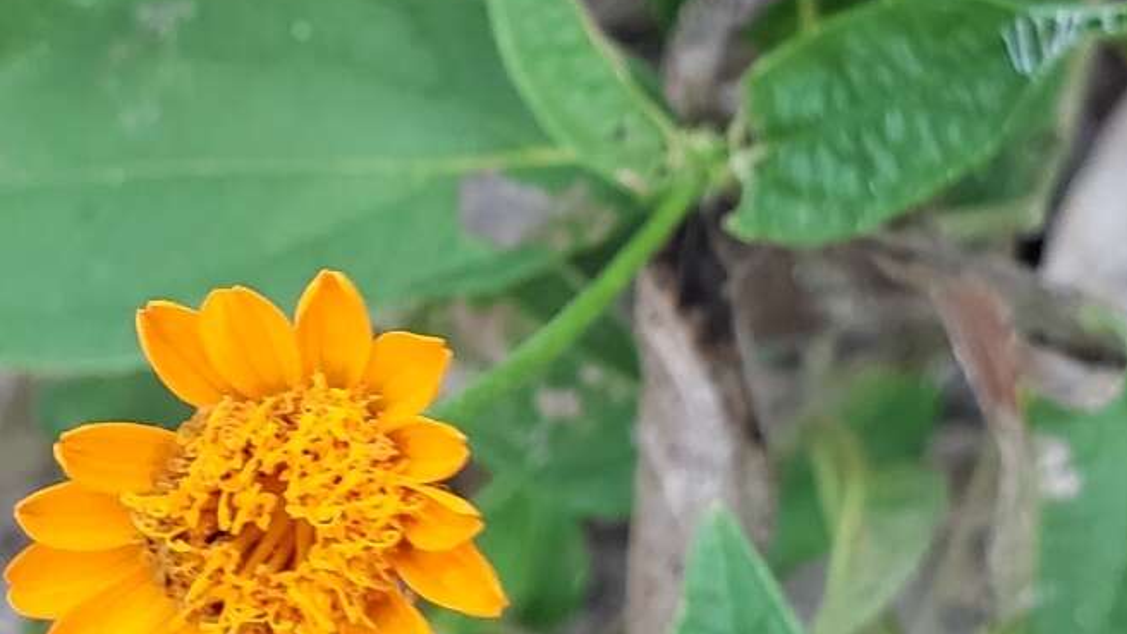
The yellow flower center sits 9 inches from the camera.
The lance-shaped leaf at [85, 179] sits 11 inches from the camera.
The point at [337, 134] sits 11 inches from the camera.
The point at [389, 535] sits 9 inches from the camera.
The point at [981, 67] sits 10 inches from the camera.
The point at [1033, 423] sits 11 inches from the camera.
